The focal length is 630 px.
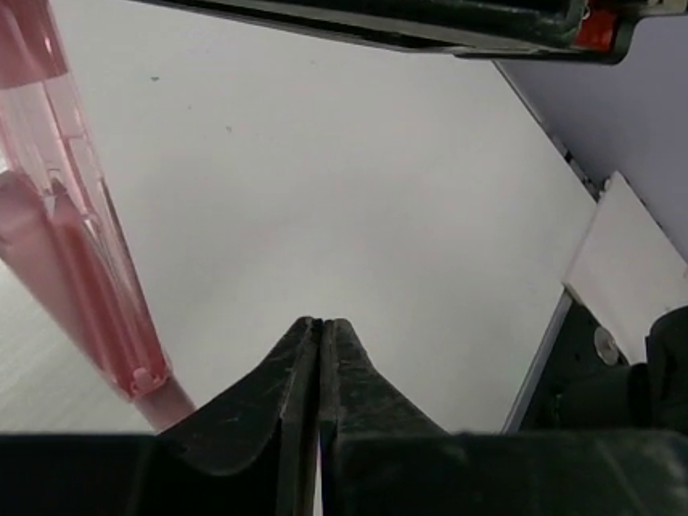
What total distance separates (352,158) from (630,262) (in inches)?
12.21

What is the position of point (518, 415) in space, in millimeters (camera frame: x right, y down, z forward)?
(110, 99, 394)

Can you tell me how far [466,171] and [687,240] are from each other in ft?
1.00

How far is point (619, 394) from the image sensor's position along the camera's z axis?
0.36 meters

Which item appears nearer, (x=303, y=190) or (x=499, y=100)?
(x=303, y=190)

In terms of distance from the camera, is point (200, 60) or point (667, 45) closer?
point (200, 60)

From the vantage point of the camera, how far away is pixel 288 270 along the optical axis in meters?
0.32

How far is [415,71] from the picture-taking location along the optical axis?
0.46 meters

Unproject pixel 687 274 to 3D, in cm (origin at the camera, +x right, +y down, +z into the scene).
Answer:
(34.3, 1.6, 62.3)

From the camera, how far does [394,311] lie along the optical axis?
0.36 meters

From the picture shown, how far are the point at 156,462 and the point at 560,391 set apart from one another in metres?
0.41

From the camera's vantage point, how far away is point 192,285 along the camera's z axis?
11.34 inches

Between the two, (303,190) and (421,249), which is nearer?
(303,190)

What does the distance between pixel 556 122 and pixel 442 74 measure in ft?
0.62

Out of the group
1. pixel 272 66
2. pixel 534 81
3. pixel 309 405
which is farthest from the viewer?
pixel 534 81

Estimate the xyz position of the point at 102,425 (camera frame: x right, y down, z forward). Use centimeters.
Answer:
(-9.4, 6.5, 24.2)

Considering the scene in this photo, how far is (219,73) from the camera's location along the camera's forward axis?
1.125ft

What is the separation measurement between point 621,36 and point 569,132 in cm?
56.0

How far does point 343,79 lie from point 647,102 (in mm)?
318

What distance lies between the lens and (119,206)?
280 millimetres

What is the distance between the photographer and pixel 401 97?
437 millimetres

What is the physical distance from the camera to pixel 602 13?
90mm

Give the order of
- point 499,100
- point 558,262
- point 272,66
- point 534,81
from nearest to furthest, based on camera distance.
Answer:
1. point 272,66
2. point 558,262
3. point 499,100
4. point 534,81
